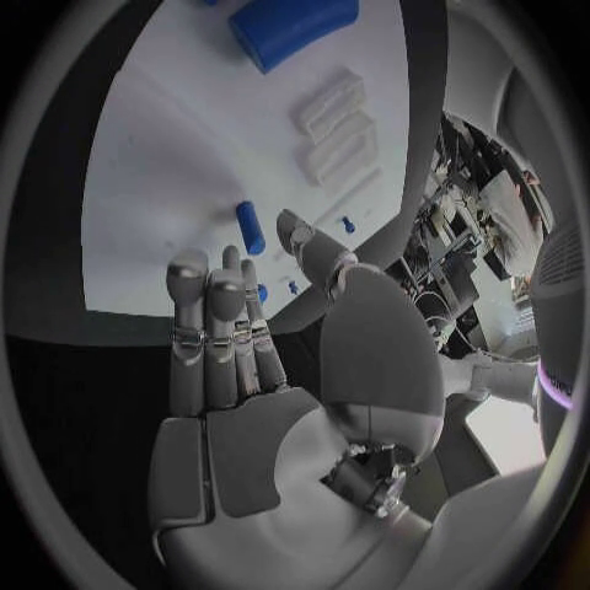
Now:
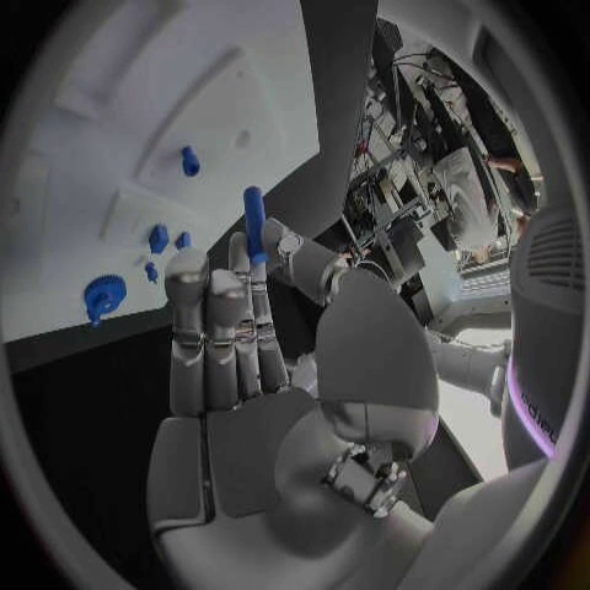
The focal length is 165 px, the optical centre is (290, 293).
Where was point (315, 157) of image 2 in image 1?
[395, 218]
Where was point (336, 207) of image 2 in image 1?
[401, 248]
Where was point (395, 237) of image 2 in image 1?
[448, 270]
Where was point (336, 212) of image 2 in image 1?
[400, 251]
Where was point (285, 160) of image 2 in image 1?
[380, 221]
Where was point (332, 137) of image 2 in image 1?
[407, 202]
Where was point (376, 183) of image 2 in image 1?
[428, 218]
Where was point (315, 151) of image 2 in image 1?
[395, 214]
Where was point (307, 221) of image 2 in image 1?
[380, 261]
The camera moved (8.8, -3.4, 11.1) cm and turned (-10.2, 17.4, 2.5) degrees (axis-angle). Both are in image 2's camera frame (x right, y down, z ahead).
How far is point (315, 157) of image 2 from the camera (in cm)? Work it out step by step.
Match in image 1: (395, 218)
Lens distortion: too large to triangulate
Depth ≈ 21.4 cm
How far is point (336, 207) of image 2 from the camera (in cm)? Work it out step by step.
Match in image 1: (401, 248)
Lens distortion: too large to triangulate
Depth ≈ 46.0 cm
